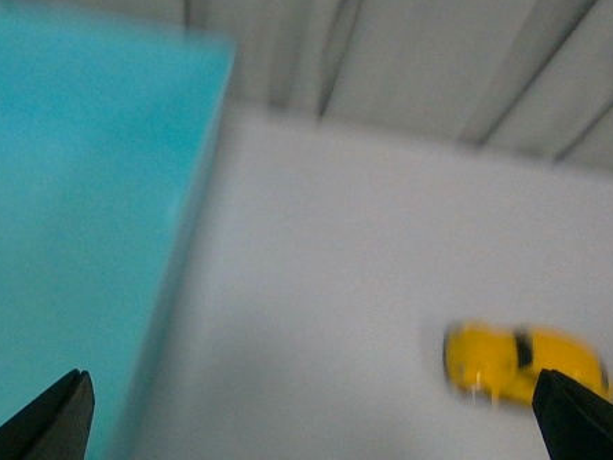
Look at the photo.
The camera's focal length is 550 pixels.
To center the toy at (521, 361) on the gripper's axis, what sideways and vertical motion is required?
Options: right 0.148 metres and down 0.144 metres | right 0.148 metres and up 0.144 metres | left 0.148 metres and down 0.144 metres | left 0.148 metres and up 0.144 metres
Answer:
right 0.148 metres and down 0.144 metres
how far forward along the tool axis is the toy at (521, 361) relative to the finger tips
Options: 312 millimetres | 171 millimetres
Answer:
171 millimetres
